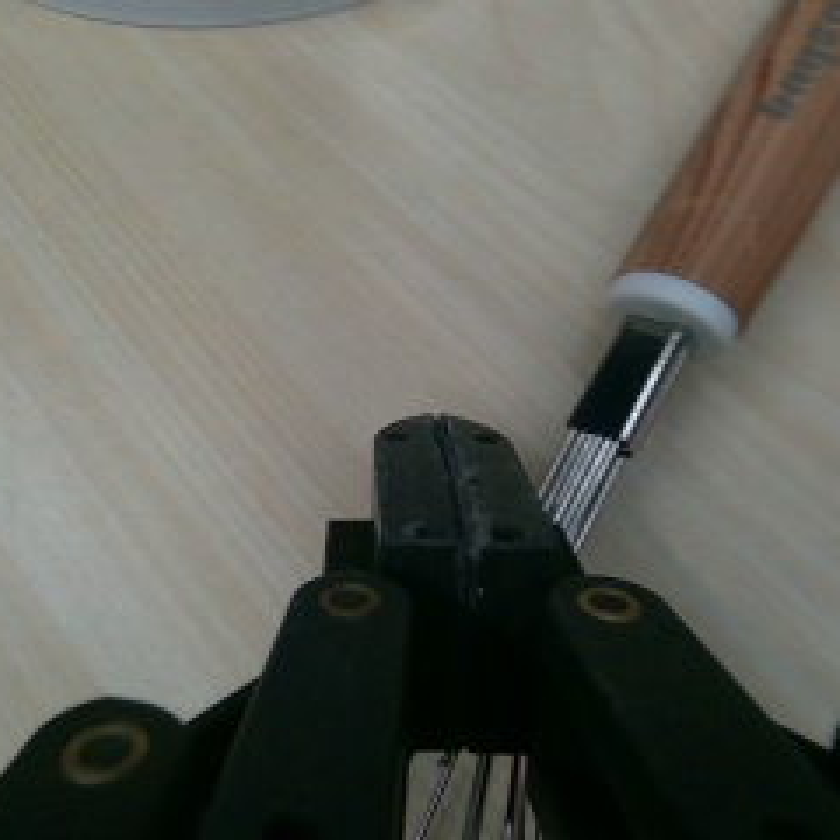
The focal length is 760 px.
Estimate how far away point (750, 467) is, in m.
0.124
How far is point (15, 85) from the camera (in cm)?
15.4
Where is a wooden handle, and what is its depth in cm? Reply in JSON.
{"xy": [740, 201], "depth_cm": 11.9}
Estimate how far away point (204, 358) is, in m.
0.137
